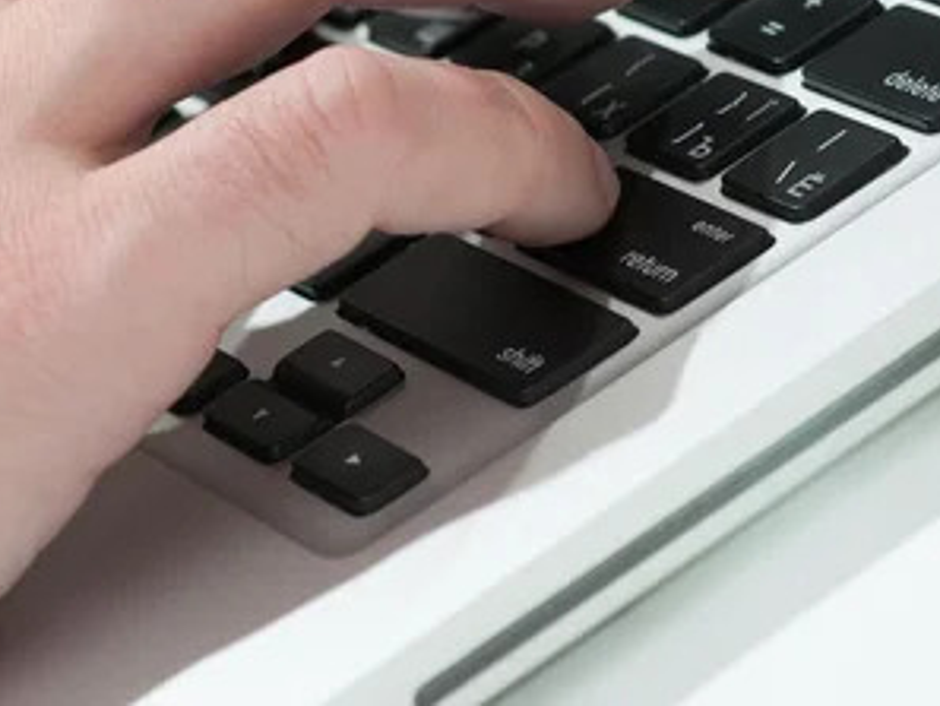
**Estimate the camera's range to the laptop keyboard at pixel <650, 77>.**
about 50.1 cm

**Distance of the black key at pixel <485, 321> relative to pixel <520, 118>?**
about 2.6 cm

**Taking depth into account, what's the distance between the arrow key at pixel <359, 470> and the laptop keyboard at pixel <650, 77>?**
about 8.2 cm

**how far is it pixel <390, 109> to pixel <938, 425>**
about 7.9 cm

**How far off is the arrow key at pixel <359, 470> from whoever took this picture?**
about 44.9 cm

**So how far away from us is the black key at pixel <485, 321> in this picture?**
about 46.7 cm

